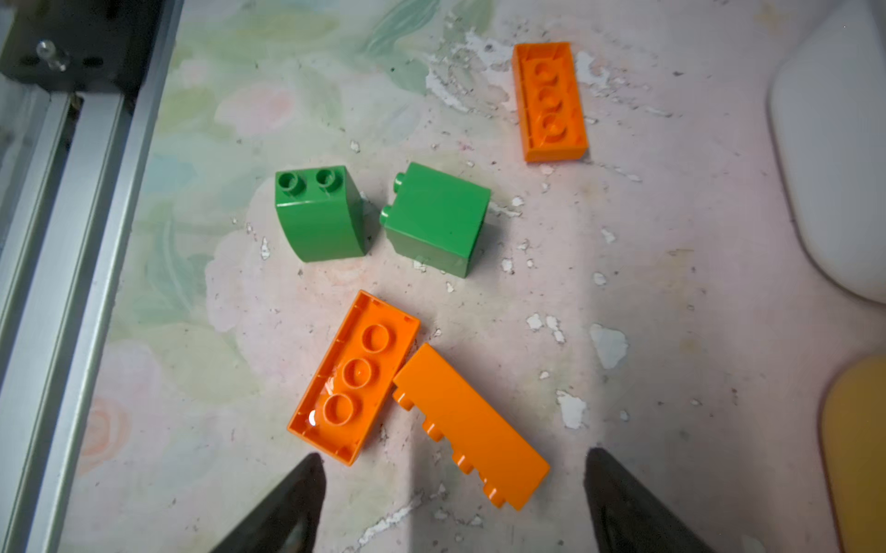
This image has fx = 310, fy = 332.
required jaw opening for the orange brick seen at (490, 448): 2.0 cm
Euclidean the orange brick seen at (490, 448)–the green brick seen at (432, 221): 8.6 cm
